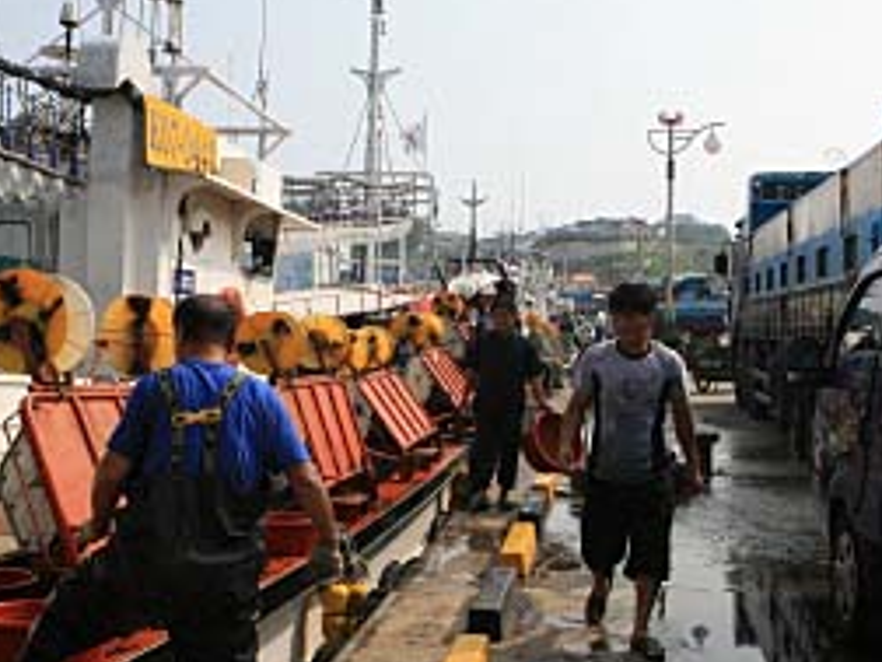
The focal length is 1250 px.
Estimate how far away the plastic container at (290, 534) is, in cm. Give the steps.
Edge pixels: (264, 533), (315, 533)
Actual size: about 27.5 cm
Apparent size = 315 - 264 = 51 px
Depth = focal length * actual size / apparent size = 1250 * 27.5 / 51 = 674.0 cm
